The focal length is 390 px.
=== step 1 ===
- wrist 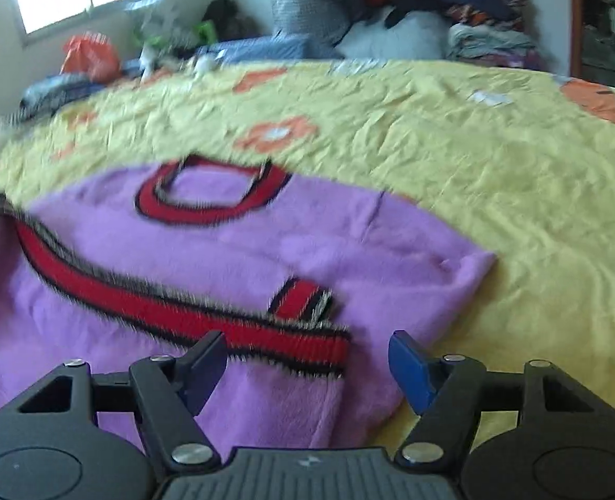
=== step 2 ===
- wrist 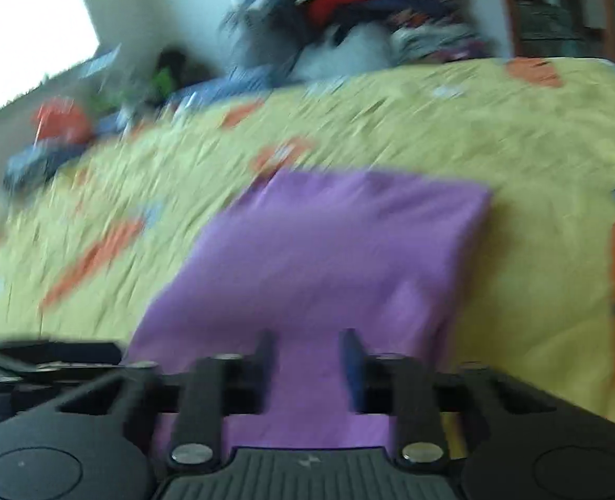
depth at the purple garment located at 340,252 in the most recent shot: 27.3 cm
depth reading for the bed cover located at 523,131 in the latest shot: 37.1 cm
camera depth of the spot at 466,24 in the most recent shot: 179.0 cm
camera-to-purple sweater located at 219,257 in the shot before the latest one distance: 25.6 cm
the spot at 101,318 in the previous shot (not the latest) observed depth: 19.6 cm
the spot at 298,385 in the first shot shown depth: 15.8 cm
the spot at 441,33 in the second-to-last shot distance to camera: 165.1 cm
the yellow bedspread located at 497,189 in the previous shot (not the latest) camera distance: 27.3 cm
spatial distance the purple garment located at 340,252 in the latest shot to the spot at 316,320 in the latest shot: 5.8 cm
